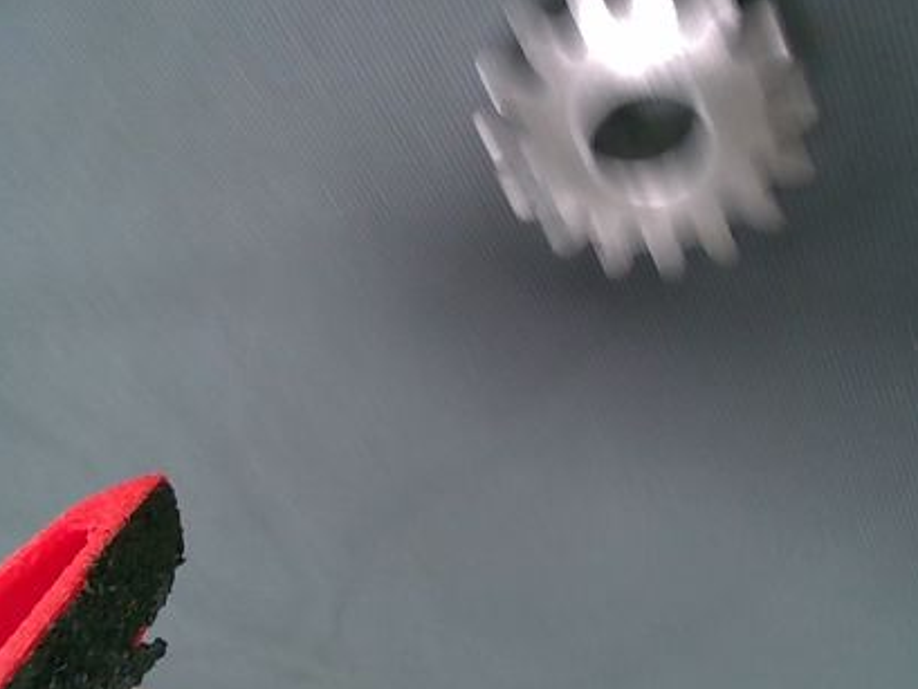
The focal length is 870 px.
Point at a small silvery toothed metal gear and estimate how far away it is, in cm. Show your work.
Location: (647, 126)
Opposite edges: (498, 177), (790, 56)
Apparent span = √((790 - 498)² + (177 - 56)²) = 316 px
Physical span ≈ 4.0 cm
Depth = focal length · physical span / apparent span = 870 · 4.0 / 316 = 11.0 cm
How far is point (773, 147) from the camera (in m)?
0.109
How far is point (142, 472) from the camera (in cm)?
20.5
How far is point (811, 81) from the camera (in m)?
0.129
